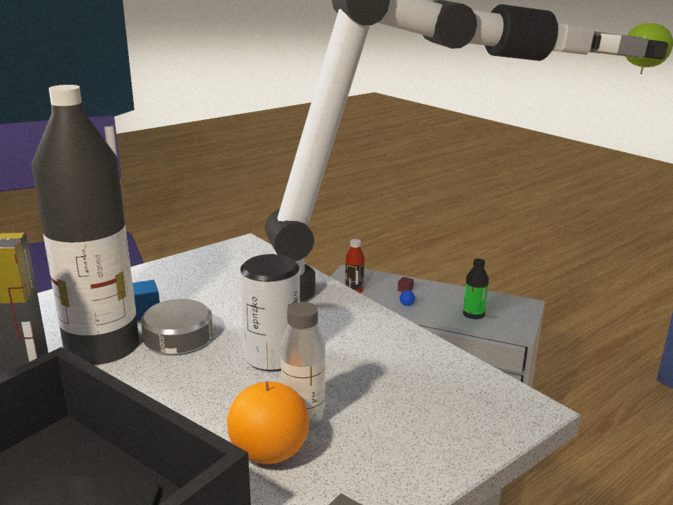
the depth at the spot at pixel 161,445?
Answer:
approx. 624 millimetres
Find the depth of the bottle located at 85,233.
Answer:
approx. 748 millimetres
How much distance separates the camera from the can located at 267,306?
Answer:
approx. 766 millimetres
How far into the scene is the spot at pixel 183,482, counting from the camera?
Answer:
approx. 622 millimetres
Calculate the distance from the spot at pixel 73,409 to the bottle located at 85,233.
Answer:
approx. 183 millimetres
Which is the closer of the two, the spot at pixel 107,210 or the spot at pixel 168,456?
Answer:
the spot at pixel 168,456
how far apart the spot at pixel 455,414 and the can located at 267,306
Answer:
approx. 231 millimetres
